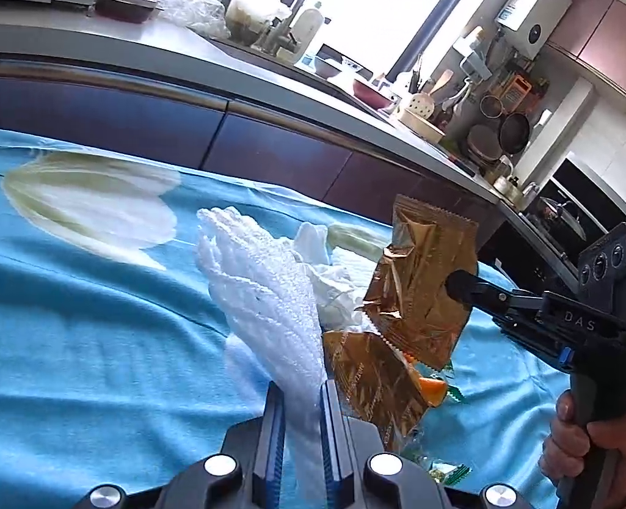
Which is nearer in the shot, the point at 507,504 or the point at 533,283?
the point at 507,504

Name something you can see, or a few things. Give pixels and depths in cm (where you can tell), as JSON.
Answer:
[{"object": "wrapper", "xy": [418, 282], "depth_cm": 24.6}, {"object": "white foam net sleeve", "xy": [262, 294]}]

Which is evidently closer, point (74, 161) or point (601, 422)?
point (601, 422)

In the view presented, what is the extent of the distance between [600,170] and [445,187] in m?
1.237

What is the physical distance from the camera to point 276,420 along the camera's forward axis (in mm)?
93

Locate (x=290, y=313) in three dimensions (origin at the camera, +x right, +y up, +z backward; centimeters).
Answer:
(-0.7, -1.9, -12.1)

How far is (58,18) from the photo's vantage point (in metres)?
0.381

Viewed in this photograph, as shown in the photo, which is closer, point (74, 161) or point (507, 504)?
point (507, 504)

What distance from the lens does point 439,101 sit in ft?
5.322

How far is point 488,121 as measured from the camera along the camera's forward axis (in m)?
1.919

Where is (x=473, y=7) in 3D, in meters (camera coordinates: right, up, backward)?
(0.763, 1.205, -1.393)

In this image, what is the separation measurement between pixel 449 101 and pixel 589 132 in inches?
35.57

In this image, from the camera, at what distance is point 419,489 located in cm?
6.3

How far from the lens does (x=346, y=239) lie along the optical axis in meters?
0.427

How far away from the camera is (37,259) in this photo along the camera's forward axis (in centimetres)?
18.9

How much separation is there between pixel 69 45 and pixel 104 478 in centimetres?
50.3

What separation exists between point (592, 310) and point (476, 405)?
0.200 meters

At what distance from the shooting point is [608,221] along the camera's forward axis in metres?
1.524
